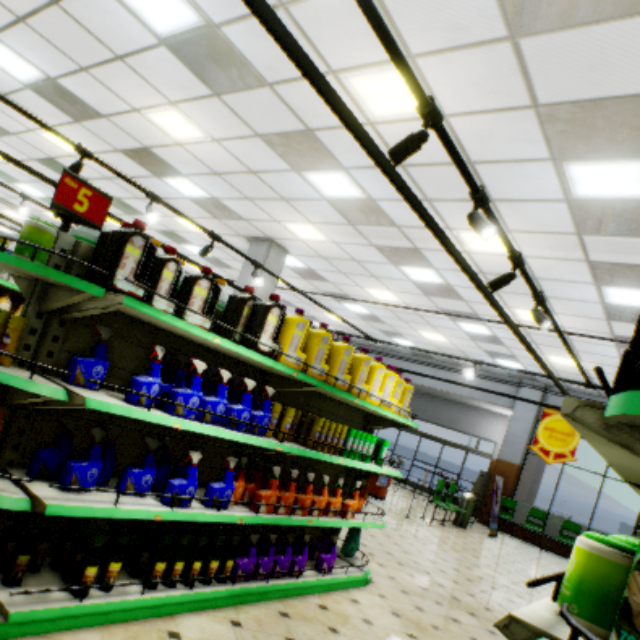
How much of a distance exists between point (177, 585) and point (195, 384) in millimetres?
1522

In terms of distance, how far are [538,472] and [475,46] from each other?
797 inches

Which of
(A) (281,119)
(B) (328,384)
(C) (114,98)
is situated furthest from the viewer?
(C) (114,98)

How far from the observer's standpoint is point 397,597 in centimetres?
578

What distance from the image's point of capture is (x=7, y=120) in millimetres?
9624

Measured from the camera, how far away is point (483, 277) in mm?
10056

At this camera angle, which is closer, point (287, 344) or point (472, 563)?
point (287, 344)

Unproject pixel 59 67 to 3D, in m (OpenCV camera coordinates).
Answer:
(-3.64, -3.46, 7.10)

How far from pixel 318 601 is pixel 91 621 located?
2445 mm

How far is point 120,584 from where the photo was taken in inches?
118

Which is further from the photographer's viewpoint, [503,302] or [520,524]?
[520,524]

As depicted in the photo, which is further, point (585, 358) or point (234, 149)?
point (585, 358)

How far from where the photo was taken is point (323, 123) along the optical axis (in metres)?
6.59

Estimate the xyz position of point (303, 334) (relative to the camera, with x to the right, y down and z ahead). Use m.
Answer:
(-0.15, 0.13, 4.11)

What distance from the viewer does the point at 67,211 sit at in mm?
2926

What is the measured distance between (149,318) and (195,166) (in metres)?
6.61

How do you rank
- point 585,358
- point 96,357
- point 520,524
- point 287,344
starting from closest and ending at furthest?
1. point 96,357
2. point 287,344
3. point 585,358
4. point 520,524

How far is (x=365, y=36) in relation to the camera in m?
5.00

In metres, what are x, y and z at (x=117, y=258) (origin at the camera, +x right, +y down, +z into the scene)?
(-1.17, -0.34, 2.89)

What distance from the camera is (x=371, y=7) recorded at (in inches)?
92.2

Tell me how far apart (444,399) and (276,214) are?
14.9m

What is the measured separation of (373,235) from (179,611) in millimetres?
7439

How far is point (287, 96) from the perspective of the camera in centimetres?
624
